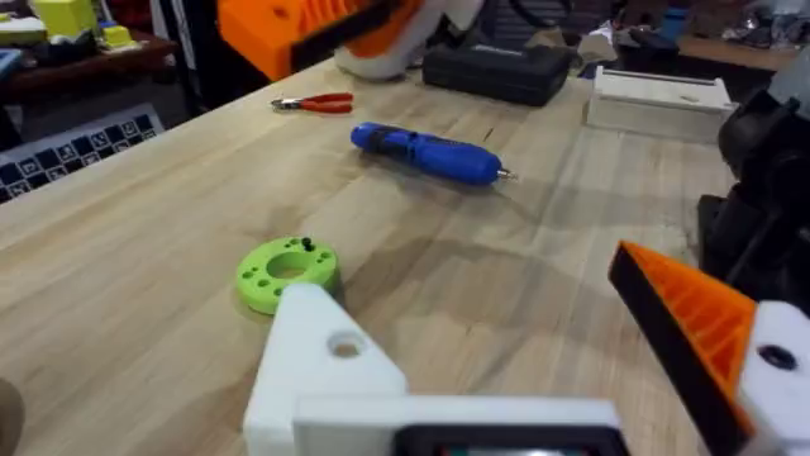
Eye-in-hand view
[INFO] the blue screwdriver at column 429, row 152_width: 5 cm
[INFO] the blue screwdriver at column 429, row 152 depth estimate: 56 cm
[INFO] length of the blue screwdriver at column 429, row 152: 22 cm
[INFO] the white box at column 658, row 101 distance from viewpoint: 66 cm
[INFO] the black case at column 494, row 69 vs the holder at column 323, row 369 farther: the black case
